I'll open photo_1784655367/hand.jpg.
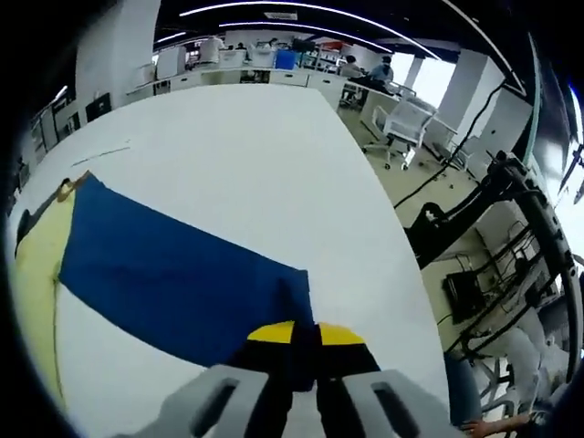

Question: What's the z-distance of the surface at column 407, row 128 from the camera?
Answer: 1644 mm

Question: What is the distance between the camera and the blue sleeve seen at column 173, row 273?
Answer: 128 mm

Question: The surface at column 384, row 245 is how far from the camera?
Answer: 191 mm

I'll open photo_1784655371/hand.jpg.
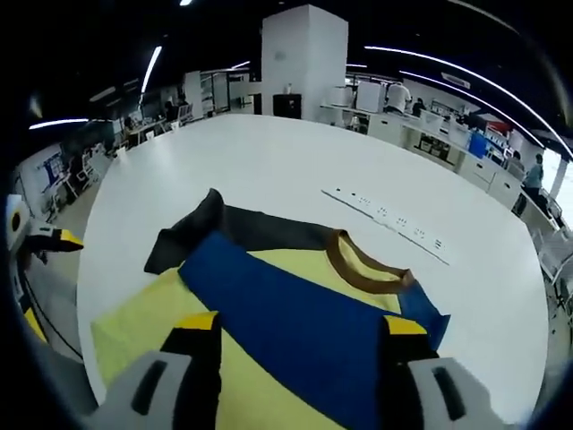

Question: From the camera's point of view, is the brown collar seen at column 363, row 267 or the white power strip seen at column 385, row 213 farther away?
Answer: The white power strip

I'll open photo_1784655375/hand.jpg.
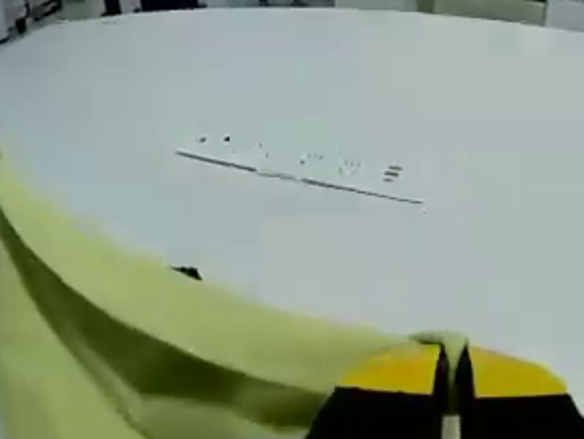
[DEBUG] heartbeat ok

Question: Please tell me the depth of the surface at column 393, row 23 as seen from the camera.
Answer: 769 mm

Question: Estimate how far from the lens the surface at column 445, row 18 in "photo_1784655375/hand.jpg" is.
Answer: 764 mm

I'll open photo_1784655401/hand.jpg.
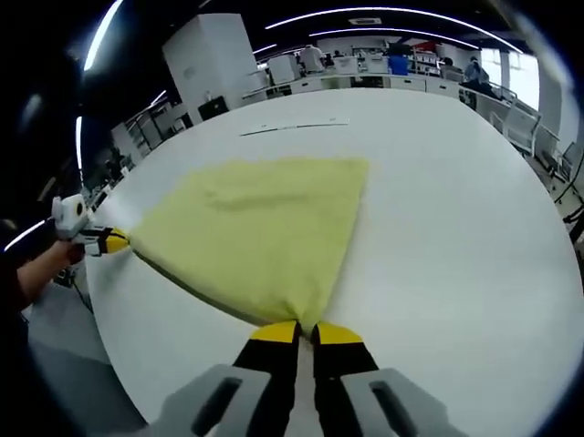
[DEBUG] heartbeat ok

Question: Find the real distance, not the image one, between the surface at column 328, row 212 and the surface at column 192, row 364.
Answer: 185 mm

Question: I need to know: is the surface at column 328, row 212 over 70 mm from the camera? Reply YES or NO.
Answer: YES

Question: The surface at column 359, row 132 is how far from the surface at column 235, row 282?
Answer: 324 mm

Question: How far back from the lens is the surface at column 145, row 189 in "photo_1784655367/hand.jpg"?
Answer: 186 mm

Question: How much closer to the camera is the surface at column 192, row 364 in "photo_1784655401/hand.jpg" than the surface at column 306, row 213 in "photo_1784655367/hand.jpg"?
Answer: 89 mm

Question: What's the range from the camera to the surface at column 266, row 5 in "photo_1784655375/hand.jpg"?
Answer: 2659 mm

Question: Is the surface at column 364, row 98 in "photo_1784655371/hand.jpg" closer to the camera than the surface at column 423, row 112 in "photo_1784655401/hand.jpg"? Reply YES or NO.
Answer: NO

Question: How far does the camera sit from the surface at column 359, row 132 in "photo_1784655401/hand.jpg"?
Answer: 313 mm

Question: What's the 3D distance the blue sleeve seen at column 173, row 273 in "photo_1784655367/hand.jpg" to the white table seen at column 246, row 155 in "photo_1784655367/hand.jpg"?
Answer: 193 mm

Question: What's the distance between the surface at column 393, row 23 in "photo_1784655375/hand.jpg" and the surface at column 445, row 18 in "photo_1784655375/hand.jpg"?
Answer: 116 mm

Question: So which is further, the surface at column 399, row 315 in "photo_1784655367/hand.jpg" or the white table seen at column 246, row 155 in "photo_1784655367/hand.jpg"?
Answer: The white table seen at column 246, row 155 in "photo_1784655367/hand.jpg"

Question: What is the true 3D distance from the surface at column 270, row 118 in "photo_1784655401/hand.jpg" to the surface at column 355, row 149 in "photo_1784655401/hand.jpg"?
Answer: 408 mm

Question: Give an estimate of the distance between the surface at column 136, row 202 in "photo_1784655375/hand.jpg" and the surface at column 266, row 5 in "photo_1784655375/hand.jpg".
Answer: 2647 mm

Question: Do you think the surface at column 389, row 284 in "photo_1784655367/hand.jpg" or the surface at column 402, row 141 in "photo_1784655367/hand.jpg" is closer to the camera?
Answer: The surface at column 389, row 284 in "photo_1784655367/hand.jpg"

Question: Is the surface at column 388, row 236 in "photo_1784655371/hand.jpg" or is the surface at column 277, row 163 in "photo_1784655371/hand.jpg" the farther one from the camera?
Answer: The surface at column 277, row 163 in "photo_1784655371/hand.jpg"

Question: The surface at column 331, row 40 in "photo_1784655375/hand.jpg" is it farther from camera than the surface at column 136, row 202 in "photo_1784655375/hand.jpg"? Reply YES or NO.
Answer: YES

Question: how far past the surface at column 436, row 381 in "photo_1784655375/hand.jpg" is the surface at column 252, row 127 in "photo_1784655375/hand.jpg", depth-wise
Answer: 405 mm

